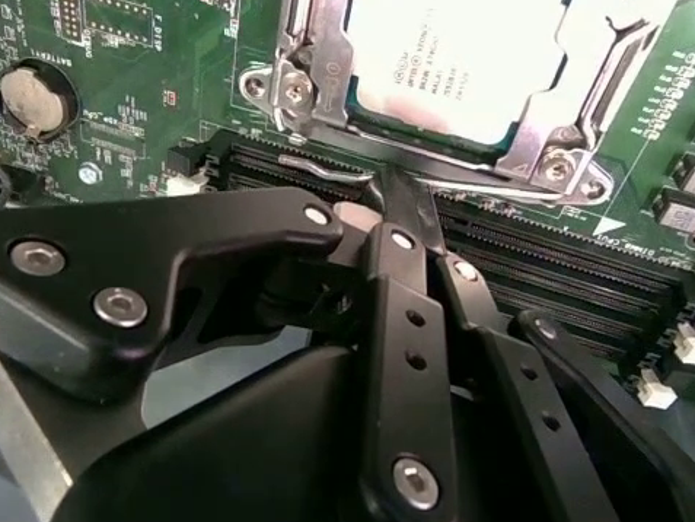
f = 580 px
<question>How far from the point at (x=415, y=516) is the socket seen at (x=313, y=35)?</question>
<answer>They're about 11.2 cm apart.</answer>
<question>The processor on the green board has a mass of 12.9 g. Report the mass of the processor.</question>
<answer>The processor has a mass of 12.9 g.</answer>
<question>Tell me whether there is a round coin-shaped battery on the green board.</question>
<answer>Yes, there is.</answer>
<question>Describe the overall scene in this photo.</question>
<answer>A black robotic gripper reaches over a green computer motherboard. Its fingertips are near a metal lever beside a processor held in a silver frame. Long black memory slots run across the board below the processor.</answer>
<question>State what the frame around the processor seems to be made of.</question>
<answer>It seems to be made of shiny silver metal.</answer>
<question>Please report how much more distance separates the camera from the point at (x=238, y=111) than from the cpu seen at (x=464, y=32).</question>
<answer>Something like 3.5 cm.</answer>
